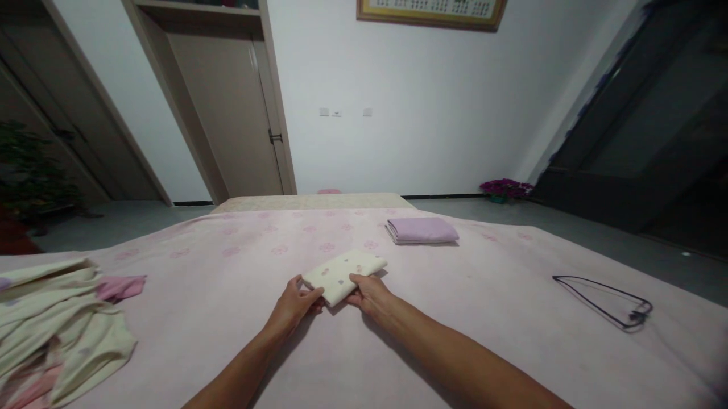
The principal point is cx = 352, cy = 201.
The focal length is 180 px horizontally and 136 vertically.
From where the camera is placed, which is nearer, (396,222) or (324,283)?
(324,283)

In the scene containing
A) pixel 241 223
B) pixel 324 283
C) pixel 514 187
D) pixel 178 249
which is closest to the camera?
pixel 324 283

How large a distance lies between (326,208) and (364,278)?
0.560m

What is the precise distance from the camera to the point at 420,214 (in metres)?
0.855

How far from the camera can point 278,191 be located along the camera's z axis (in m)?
2.193

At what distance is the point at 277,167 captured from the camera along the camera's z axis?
2.035 meters

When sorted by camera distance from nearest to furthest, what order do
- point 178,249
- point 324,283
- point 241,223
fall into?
point 324,283, point 178,249, point 241,223

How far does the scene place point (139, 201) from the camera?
6.166ft

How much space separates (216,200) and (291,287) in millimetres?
2221

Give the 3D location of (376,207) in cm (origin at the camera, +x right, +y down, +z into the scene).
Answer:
(12.2, 4.0, 90.6)

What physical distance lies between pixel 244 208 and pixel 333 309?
2.505ft

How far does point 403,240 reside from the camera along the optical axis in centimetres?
59.0

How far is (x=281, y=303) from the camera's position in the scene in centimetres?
32.9

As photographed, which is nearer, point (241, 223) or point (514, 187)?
point (241, 223)

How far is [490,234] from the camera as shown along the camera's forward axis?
2.266 feet

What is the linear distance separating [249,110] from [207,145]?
675 mm

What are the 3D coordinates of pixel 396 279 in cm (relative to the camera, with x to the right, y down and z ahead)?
(11.4, 26.3, 45.5)

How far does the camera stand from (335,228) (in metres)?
0.696

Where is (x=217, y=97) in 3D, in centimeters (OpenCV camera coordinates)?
(-118.6, -122.0, 156.3)

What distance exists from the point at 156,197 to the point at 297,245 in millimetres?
2393

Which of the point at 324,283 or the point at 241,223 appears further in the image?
the point at 241,223

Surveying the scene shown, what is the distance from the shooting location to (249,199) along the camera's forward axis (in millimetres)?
1030

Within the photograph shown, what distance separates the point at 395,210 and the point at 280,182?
169.2cm
